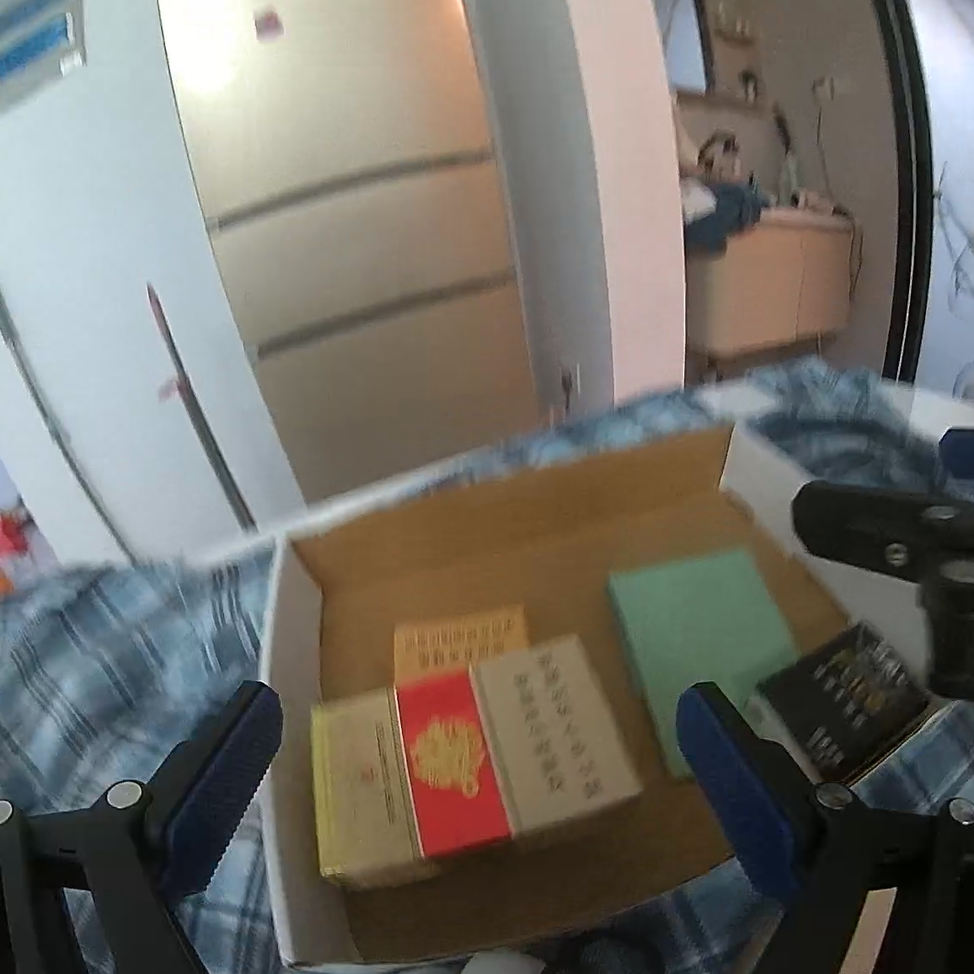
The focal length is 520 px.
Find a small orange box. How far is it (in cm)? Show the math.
Position in the image: (464, 643)
Opposite edges: (393, 657), (527, 623)
Apparent size = √((527 - 393)² + (657 - 623)²) = 138 px
Real size ≈ 5.2 cm
Depth = focal length × real size / apparent size = 520 × 5.2 / 138 = 19.6 cm
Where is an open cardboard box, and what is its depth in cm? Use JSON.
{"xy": [287, 647], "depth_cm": 19.3}
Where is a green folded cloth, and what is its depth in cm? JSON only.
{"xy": [704, 647], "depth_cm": 19.1}
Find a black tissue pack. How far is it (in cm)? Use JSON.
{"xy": [848, 706], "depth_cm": 13.8}
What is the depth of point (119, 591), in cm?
26.5
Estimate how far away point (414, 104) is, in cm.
64.8
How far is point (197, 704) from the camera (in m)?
0.21
